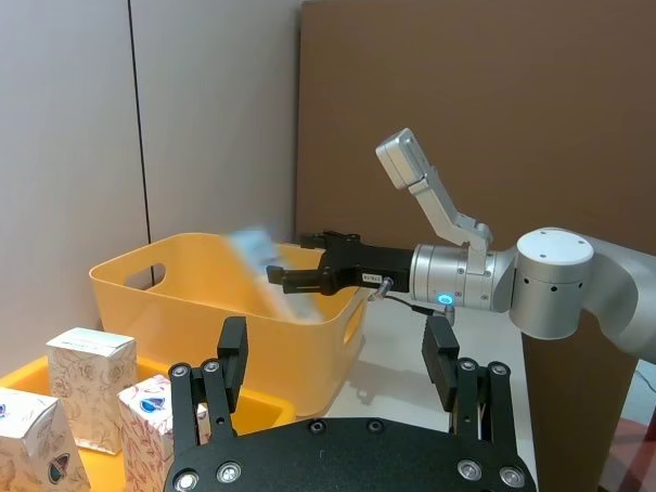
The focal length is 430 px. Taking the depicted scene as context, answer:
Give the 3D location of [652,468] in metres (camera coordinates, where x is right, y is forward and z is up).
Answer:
(0.970, 1.274, -0.667)

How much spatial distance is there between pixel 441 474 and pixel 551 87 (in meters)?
0.757

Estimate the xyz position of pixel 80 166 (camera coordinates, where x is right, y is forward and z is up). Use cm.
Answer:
(-27.3, 46.4, 8.8)

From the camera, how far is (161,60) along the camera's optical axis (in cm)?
55.0

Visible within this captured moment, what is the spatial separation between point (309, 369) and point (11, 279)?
1.000ft

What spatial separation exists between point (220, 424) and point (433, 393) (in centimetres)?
39.7

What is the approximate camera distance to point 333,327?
0.401 m

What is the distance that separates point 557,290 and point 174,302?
34.9 cm

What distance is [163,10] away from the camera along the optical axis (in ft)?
1.776

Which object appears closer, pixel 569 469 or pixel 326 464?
pixel 326 464

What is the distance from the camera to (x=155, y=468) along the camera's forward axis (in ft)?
0.910

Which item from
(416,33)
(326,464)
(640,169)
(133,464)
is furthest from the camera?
(416,33)

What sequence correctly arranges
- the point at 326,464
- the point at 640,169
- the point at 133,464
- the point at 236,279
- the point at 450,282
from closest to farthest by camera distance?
the point at 326,464
the point at 133,464
the point at 450,282
the point at 236,279
the point at 640,169

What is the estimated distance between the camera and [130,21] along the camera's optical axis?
1.636 feet

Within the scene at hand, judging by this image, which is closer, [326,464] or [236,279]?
[326,464]

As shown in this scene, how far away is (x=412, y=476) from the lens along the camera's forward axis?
11.9cm

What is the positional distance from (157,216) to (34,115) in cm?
20.8

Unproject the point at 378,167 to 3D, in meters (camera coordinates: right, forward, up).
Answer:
(0.104, 0.876, 0.161)

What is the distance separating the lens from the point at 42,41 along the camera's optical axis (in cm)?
40.4

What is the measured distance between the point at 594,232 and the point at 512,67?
318 mm

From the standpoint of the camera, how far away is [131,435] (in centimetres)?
29.4

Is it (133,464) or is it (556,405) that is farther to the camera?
(556,405)

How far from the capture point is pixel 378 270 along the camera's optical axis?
0.419 metres
